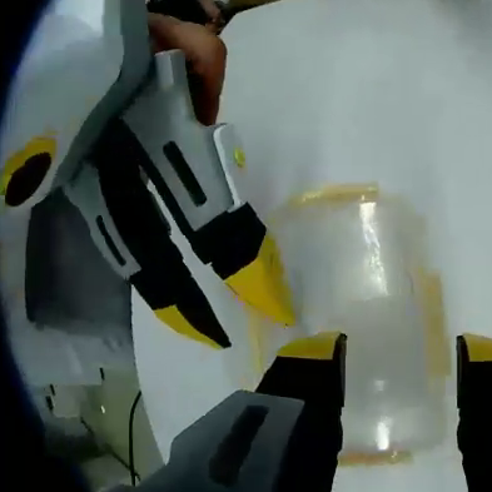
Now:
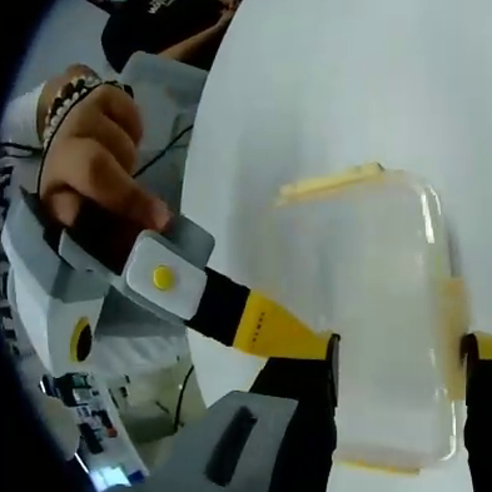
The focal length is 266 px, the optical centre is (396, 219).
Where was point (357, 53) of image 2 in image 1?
[340, 93]
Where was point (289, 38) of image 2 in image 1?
[277, 65]
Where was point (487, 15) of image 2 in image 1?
[454, 78]
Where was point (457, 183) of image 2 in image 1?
[419, 213]
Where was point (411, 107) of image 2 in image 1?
[384, 147]
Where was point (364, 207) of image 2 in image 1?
[338, 226]
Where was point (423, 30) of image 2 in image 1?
[400, 84]
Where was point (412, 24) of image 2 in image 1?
[391, 76]
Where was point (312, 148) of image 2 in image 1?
[292, 170]
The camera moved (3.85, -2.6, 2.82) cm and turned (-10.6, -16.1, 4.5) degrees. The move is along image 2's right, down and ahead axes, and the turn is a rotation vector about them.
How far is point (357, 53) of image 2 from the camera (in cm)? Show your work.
Match in image 1: (340, 93)
Lens distortion: too large to triangulate
Depth ≈ 23.5 cm
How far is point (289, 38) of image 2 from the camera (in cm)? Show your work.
Match in image 1: (277, 65)
Lens distortion: too large to triangulate
Depth ≈ 27.4 cm
